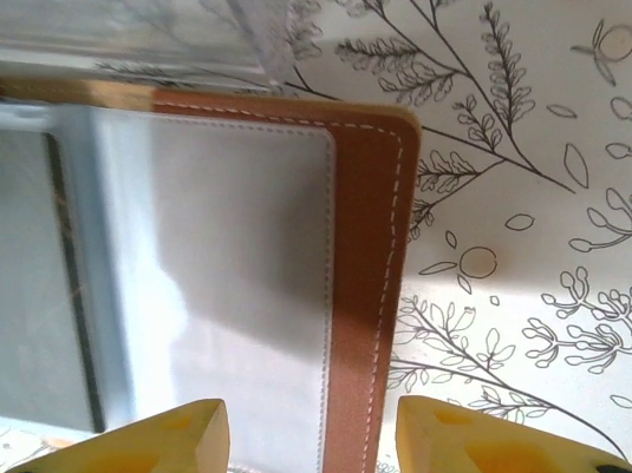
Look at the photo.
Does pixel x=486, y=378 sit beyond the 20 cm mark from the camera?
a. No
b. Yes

a

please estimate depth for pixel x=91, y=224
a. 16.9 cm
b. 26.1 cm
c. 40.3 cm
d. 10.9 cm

d

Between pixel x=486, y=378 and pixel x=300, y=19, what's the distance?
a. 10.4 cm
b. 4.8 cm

a

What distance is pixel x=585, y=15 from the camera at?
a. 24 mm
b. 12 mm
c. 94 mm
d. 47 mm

c

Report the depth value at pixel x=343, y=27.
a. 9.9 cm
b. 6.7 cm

a

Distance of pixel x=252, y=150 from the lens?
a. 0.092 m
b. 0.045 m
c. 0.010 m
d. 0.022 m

a

